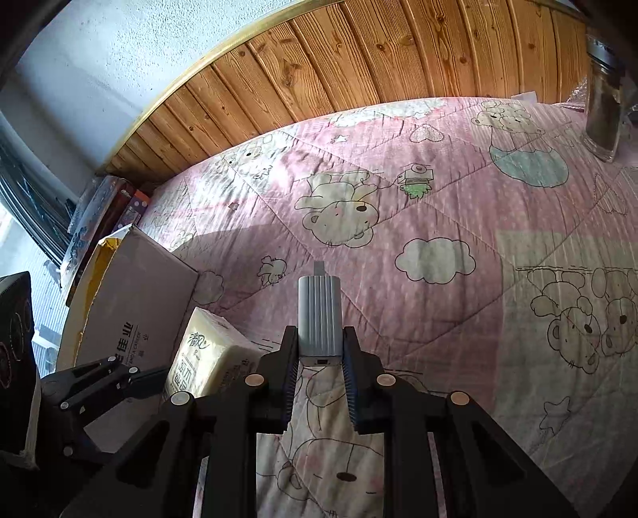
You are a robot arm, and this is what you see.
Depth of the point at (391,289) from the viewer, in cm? 18.8 centimetres
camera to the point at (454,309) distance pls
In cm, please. 15.8 centimetres
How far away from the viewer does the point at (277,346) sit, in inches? 8.0 inches
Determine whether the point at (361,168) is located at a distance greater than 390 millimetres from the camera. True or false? false
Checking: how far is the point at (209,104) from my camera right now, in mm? 406 millimetres
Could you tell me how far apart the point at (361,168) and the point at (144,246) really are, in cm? 27.1 centimetres
